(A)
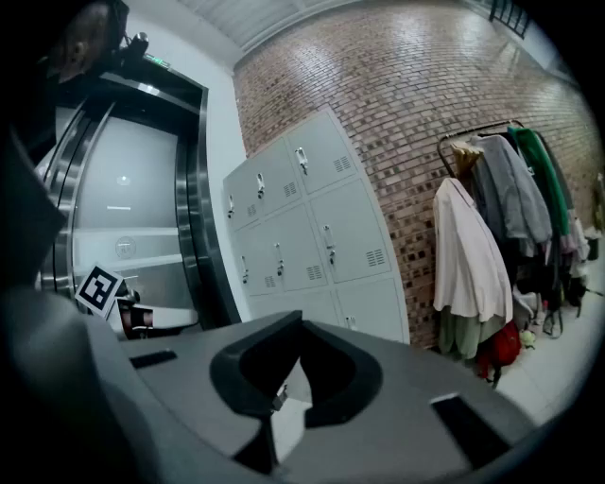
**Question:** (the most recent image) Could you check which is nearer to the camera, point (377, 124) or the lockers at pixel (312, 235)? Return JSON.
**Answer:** {"answer": "lockers at pixel (312, 235)"}

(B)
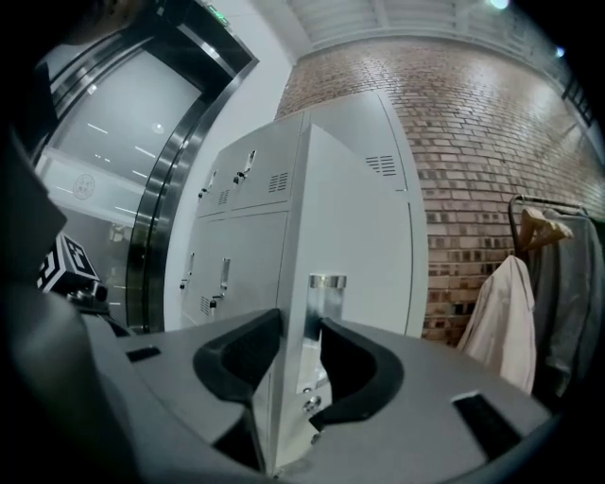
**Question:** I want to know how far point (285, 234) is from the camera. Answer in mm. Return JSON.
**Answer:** {"answer_mm": 366}

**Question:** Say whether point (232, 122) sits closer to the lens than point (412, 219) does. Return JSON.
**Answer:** {"answer": false}

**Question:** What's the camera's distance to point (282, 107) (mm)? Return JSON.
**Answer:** {"answer_mm": 1300}

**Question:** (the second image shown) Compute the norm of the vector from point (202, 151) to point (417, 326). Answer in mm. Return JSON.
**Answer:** {"answer_mm": 1169}

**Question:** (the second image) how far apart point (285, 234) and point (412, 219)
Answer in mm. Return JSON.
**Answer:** {"answer_mm": 292}

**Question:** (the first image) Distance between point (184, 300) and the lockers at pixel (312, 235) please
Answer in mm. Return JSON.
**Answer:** {"answer_mm": 906}

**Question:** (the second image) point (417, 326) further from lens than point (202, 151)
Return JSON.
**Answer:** {"answer": false}

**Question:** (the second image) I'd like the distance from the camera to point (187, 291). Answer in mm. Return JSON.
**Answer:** {"answer_mm": 551}

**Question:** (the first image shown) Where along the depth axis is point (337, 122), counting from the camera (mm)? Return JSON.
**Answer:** {"answer_mm": 598}

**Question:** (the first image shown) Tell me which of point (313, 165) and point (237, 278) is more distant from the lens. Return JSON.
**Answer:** {"answer": "point (237, 278)"}

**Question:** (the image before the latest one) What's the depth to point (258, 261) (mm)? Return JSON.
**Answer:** {"answer_mm": 838}

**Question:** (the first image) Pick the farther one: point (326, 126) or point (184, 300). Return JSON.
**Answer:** {"answer": "point (184, 300)"}

